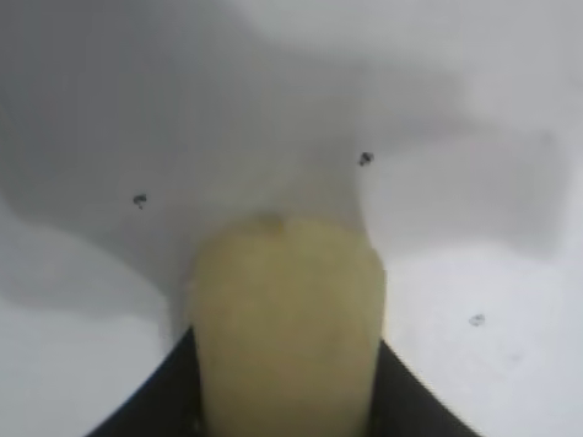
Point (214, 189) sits 133 mm from the camera.
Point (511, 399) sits 147 mm from the camera.
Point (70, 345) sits 146 mm from the camera.
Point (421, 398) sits 90 mm from the camera.
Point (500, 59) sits 125 mm from the camera.
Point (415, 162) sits 130 mm from the camera.
